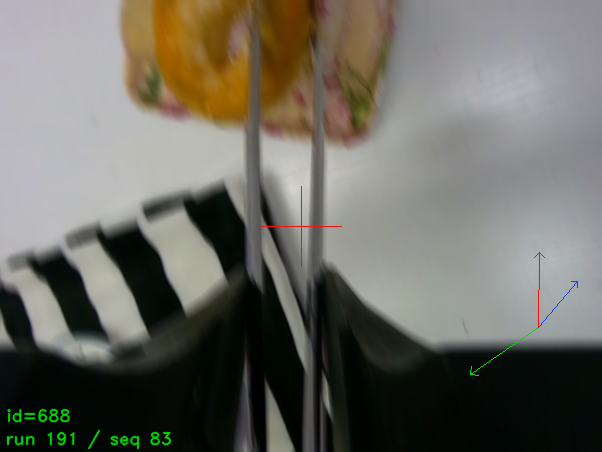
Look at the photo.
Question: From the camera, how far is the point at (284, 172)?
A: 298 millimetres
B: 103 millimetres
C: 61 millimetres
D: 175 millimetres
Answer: A

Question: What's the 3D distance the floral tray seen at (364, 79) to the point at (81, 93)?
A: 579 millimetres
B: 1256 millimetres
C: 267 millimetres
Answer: C

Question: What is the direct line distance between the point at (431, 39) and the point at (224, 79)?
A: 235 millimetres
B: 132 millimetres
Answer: B

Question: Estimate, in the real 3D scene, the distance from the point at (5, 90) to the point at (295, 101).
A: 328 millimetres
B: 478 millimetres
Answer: A

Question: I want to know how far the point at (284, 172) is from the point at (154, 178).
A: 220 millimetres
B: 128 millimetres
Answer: B

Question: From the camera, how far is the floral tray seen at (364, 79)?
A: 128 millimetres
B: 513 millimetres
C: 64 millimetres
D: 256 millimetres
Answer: D

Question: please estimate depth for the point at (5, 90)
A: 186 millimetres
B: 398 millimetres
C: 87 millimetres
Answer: B

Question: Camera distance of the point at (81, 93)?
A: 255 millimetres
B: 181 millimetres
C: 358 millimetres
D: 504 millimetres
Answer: C

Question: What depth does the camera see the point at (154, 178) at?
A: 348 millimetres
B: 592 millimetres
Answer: A

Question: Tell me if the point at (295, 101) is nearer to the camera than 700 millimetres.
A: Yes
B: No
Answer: A

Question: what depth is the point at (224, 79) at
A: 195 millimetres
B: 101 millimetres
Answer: A

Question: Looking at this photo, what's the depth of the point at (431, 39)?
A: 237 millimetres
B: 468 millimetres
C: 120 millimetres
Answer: A

